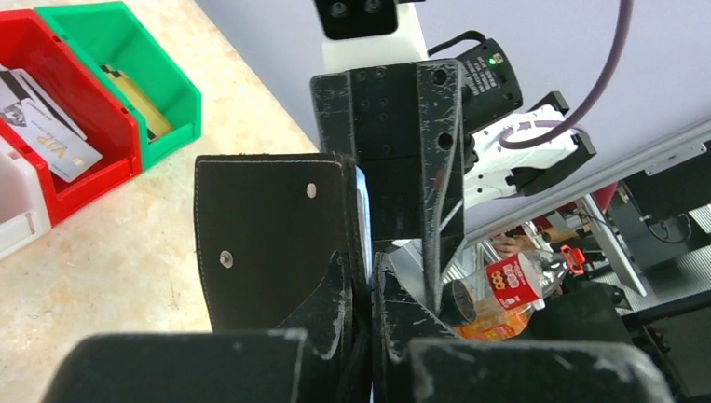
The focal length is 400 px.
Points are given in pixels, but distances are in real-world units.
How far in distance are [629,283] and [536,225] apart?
387mm

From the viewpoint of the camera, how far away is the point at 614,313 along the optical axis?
8.344 feet

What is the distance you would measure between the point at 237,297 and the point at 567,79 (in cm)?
75.8

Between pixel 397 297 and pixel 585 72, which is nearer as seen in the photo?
pixel 397 297

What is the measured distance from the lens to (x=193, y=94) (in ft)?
1.765

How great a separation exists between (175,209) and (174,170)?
0.199 feet

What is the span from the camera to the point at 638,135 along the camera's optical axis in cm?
76.9

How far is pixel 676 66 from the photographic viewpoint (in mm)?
698

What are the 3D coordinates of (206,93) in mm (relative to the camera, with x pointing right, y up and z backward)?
(-247, 178, -675)

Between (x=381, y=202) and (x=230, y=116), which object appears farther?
(x=230, y=116)

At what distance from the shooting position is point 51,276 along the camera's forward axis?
38.1cm

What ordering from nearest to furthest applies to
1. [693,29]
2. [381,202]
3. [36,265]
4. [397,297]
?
[397,297] → [381,202] → [36,265] → [693,29]

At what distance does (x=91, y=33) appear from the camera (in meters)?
0.490

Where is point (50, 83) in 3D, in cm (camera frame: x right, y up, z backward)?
(-32.6, 12.6, -43.6)

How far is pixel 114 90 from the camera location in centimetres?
43.5

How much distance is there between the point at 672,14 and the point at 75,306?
0.940 metres

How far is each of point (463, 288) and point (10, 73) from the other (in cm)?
85.7

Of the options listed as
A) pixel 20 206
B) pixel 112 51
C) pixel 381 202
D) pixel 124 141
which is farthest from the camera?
pixel 112 51

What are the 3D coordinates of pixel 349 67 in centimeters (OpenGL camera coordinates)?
(-0.3, 7.3, -22.2)

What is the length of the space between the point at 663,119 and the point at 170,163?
864 mm

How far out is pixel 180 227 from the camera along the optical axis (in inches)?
20.29

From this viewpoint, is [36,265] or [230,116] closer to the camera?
[36,265]

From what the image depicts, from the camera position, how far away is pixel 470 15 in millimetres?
732
